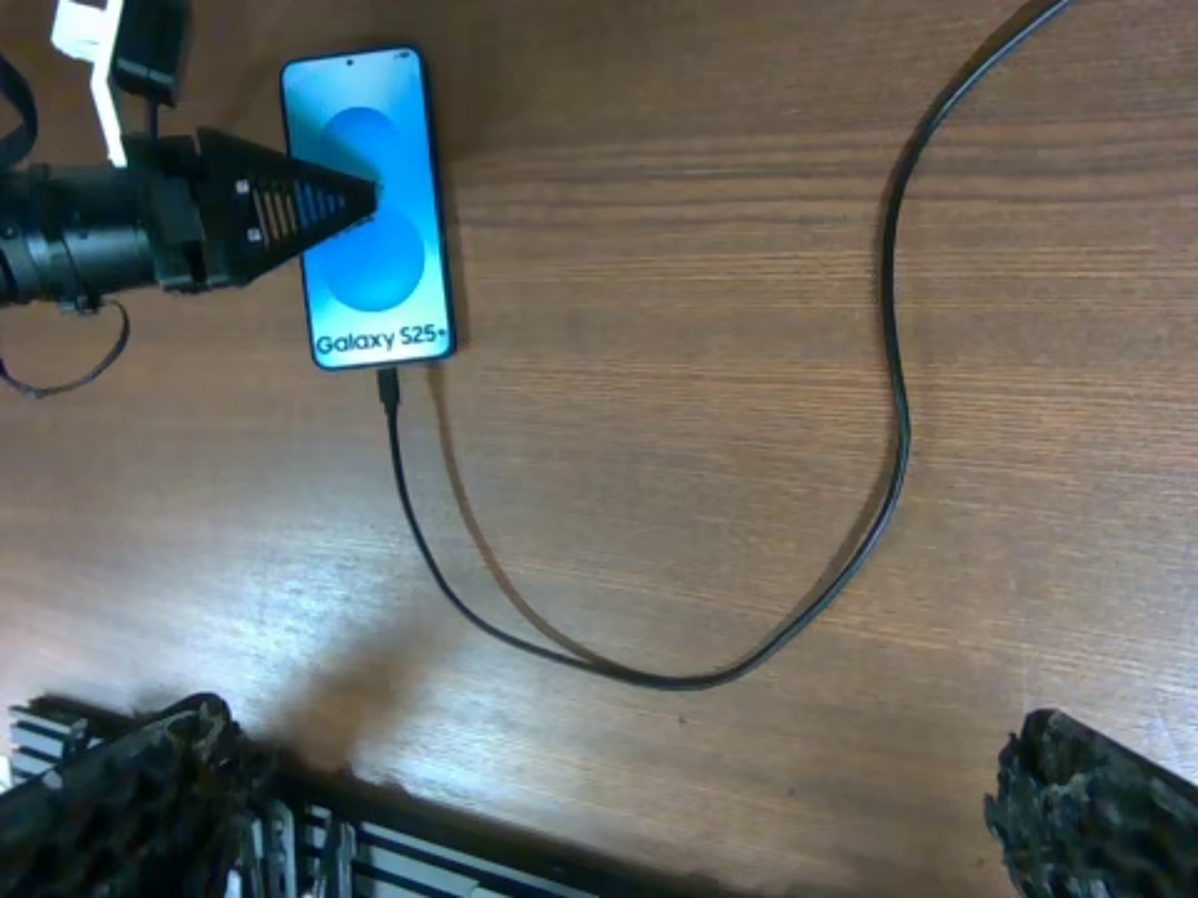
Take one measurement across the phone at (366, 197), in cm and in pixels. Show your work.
True size ≈ 15.7 cm
Edges: (350, 55), (386, 362)
Size in pixels = √((386 − 350)² + (362 − 55)²) = 309 px
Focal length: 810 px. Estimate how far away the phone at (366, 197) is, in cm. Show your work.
Depth = focal length × true size ÷ size in pixels = 810 × 15.7 ÷ 309 = 41.2 cm
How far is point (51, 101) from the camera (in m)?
0.545
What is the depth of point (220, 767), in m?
0.092
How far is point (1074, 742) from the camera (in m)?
0.084
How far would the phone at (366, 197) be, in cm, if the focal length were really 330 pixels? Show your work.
Depth = focal length × true size ÷ size in pixels = 330 × 15.7 ÷ 309 = 16.8 cm
